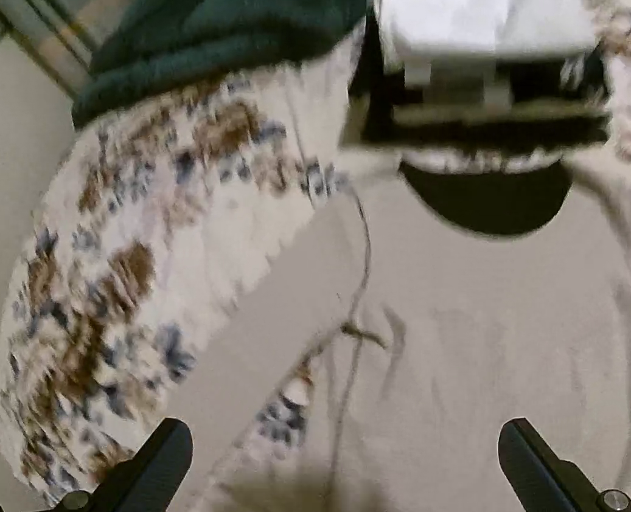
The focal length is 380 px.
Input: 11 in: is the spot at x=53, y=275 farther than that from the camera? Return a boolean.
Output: True
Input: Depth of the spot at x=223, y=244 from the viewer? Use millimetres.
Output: About 440 mm.
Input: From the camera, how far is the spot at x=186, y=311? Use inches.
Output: About 16.2 in.
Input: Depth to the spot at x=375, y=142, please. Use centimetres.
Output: About 43.5 cm.
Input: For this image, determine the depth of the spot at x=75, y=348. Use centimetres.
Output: About 47.1 cm.
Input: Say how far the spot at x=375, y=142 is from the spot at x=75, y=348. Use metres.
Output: About 0.516 m.
